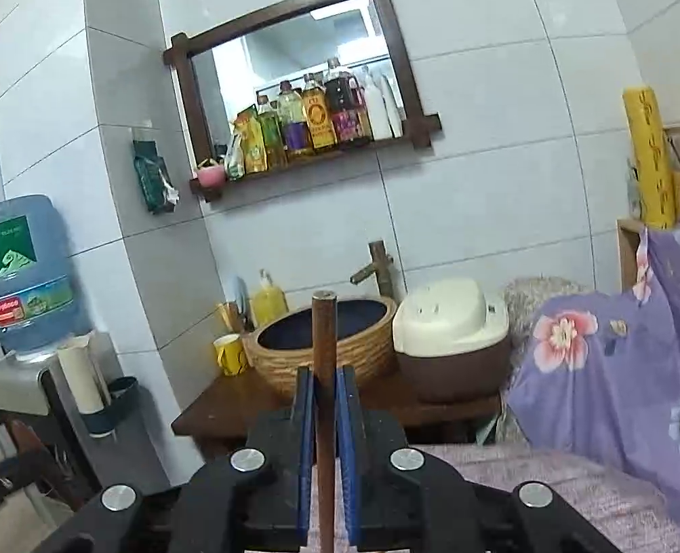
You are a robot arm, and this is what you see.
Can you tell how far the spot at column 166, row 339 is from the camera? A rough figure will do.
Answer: 103 cm
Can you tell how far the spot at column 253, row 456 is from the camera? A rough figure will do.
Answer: 8 cm
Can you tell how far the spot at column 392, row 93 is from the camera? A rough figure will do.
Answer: 108 cm
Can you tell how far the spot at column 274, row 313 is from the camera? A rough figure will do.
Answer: 126 cm
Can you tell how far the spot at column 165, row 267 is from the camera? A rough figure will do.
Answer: 108 cm
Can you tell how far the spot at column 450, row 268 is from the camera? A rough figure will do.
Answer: 120 cm
